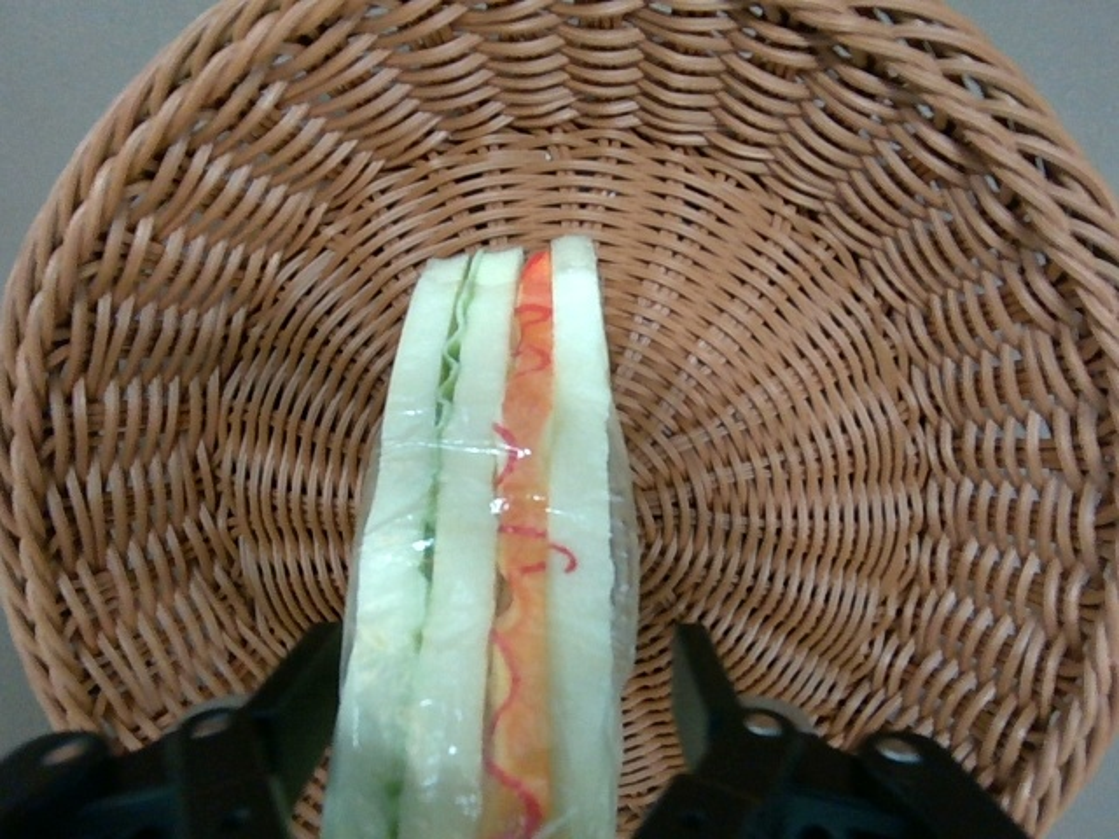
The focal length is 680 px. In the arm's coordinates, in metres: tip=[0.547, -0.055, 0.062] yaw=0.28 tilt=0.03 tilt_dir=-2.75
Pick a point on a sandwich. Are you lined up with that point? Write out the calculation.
Sandwich: at (492, 579)
Where the gripper would land: (513, 645)
Offset right in the image ≈ 0.000 m
Offset up in the image ≈ 0.031 m
Image right, in the arm's axes = (cos(yaw), sin(yaw)) = (cos(0.28), sin(0.28)) = (0.961, 0.276)
Image up, in the arm's axes = (-sin(yaw), cos(yaw)) = (-0.276, 0.961)
Move = offset right × image right + offset up × image up = 0.000 × (0.961, 0.276) + 0.031 × (-0.276, 0.961) = (-0.009, 0.030) m
New position = tip + move = (0.547, -0.055) + (-0.009, 0.030) = (0.538, -0.025) m
Length of the move = √((-0.009)² + 0.030²) = 0.031 m
Lined up (within 0.02 m)? 0.031 ≥ 0.02, so no
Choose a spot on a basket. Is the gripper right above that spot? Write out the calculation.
Basket: at (840, 387)
Where the gripper would land: (513, 645)
Offset right in the image ≈ 0.092 m
Offset up in the image ≈ 0.057 m
Image right, in the arm's axes = (cos(yaw), sin(yaw)) = (cos(0.28), sin(0.28)) = (0.961, 0.276)
Image up, in the arm's axes = (-sin(yaw), cos(yaw)) = (-0.276, 0.961)
Move = offset right × image right + offset up × image up = 0.092 × (0.961, 0.276) + 0.057 × (-0.276, 0.961) = (0.073, 0.080) m
New position = tip + move = (0.547, -0.055) + (0.073, 0.080) = (0.620, 0.025) m
Length of the move = √(0.073² + 0.080²) = 0.108 m
Lined up (within 0.02 m)? 0.108 ≥ 0.02, so no
